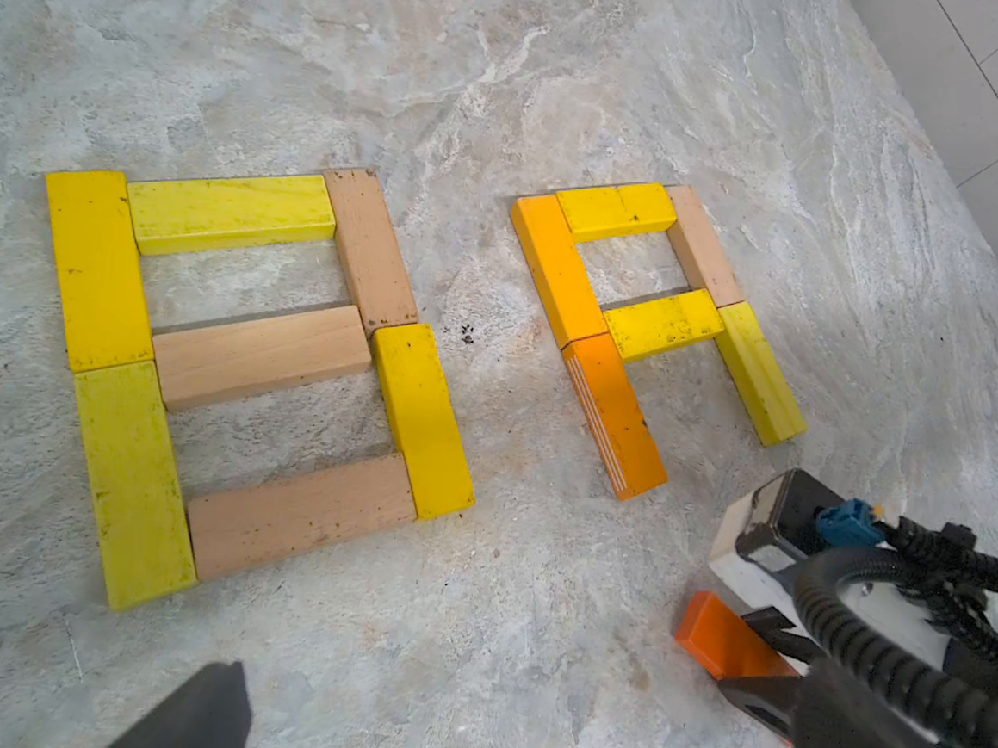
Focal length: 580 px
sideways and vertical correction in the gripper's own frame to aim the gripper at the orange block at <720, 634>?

Right: 10.1cm and down: 16.2cm

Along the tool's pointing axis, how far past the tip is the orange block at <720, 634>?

13.6cm

